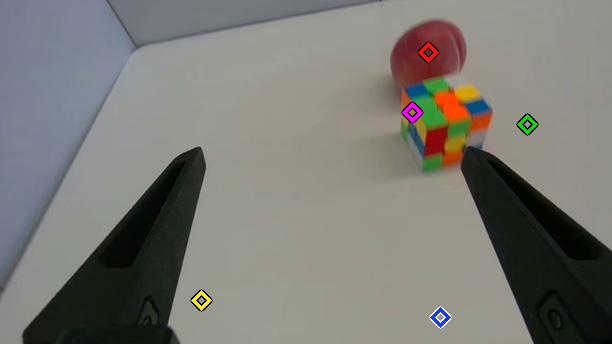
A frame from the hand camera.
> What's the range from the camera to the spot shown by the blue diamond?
Approx. 23.6 cm.
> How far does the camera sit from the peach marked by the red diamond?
Approx. 31.6 cm.
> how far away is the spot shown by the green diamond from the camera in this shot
Approx. 32.4 cm.
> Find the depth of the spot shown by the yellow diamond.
Approx. 27.8 cm.
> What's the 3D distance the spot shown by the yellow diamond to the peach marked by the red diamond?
Approx. 29.5 cm.
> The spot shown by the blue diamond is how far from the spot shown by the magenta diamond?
Approx. 16.5 cm.
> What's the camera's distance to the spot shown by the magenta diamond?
Approx. 29.7 cm.
